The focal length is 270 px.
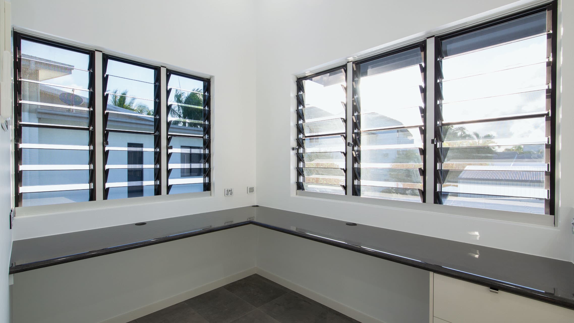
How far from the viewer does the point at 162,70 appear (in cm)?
287

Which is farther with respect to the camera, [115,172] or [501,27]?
[115,172]

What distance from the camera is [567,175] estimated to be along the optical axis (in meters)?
1.65

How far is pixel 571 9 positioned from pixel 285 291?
3.34 metres

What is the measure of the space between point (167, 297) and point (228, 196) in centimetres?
125

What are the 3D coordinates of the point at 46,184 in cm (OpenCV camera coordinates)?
(-199, 19, 222)

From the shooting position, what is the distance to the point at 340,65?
2.86 meters

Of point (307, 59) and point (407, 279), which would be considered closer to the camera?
point (407, 279)

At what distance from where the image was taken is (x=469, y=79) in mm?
2055

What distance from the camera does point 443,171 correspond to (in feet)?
7.16

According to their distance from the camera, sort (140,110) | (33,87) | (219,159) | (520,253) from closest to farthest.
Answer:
(520,253), (33,87), (140,110), (219,159)

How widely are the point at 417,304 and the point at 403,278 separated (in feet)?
0.69

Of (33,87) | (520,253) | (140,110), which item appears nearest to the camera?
(520,253)

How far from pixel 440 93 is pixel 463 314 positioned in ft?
5.22

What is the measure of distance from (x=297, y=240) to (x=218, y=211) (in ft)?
3.29

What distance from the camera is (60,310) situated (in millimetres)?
2201

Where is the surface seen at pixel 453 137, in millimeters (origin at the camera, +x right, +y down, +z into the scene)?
(1322, -187, 2125)

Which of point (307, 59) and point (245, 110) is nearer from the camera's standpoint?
point (307, 59)

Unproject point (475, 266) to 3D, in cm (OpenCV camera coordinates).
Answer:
(111, 62, 158)

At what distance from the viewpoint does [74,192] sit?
2346 millimetres

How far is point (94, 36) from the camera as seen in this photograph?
2375 mm

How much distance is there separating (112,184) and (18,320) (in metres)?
1.18

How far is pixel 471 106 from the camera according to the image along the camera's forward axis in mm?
2031
